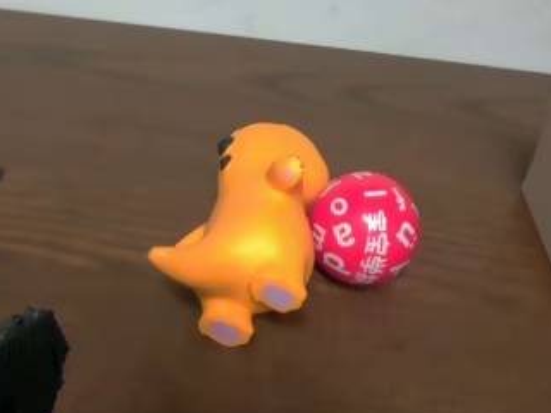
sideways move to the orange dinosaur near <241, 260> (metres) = left by 0.034
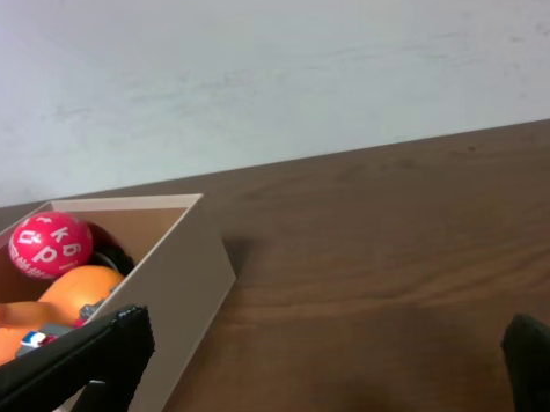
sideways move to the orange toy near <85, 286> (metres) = left by 0.208
